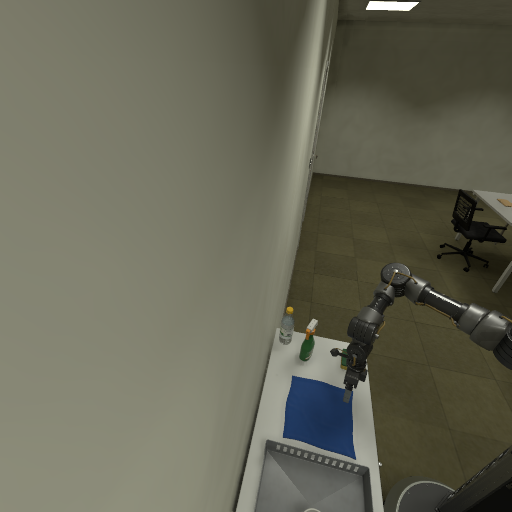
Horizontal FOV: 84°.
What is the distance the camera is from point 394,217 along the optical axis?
184.33 inches

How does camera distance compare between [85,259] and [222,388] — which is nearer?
[85,259]

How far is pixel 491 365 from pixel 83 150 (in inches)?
125.34

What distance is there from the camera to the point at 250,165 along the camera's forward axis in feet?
1.17

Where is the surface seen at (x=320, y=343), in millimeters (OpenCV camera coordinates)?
(322, 436, 1405)

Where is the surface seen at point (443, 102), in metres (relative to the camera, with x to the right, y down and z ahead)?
(3.432, -2.810, 5.157)

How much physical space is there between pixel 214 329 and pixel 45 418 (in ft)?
0.71

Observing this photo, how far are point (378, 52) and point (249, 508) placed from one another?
639.5 centimetres

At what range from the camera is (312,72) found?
1.15 m

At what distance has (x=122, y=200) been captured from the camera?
0.13 m

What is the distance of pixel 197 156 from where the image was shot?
19.7 cm

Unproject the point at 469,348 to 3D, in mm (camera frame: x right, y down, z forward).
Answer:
(1890, 819, 2494)

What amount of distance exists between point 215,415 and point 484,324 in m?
0.81

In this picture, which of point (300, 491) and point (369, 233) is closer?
point (300, 491)

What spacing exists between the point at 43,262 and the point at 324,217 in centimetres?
465.3

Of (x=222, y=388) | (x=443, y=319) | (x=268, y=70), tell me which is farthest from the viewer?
(x=443, y=319)

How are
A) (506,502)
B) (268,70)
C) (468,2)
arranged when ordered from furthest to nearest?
(468,2) > (506,502) > (268,70)

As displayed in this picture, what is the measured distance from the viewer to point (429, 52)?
483.3 cm

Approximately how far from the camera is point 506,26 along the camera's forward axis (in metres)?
4.46

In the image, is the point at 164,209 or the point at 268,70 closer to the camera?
the point at 164,209

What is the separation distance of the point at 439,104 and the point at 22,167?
6.75 meters

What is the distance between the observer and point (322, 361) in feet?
4.33

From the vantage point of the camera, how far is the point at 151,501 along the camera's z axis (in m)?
0.22
